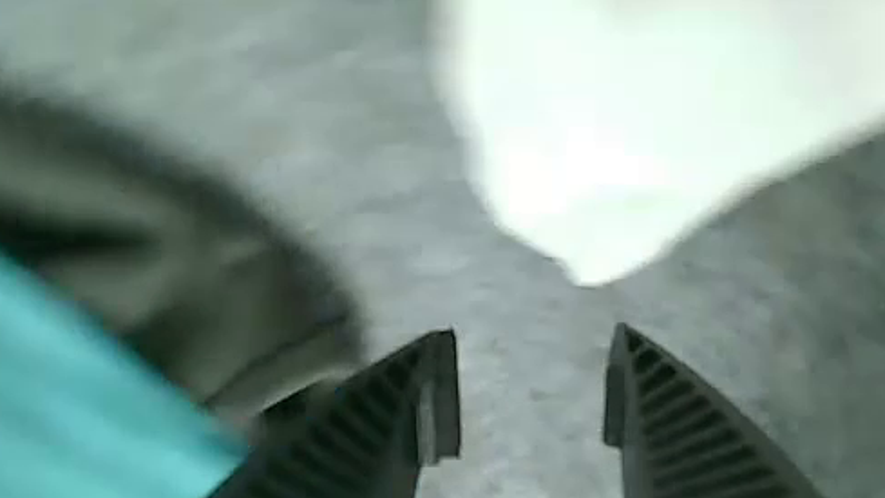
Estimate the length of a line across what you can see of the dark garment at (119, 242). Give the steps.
Physical span ≈ 3.9 cm
Edge pixels: (76, 303), (184, 154)
Apparent span = sqrt((184 - 76)^2 + (303 - 154)^2) = 184 px
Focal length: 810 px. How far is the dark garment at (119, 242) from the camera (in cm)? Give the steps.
Distance from the camera = focal length * physical span / apparent span = 810 * 3.9 / 184 = 17.2 cm
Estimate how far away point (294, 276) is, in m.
0.19
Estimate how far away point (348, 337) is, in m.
0.20
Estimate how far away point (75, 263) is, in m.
0.17
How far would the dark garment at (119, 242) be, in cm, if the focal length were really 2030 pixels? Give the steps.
Distance from the camera = focal length * physical span / apparent span = 2030 * 3.9 / 184 = 43.0 cm
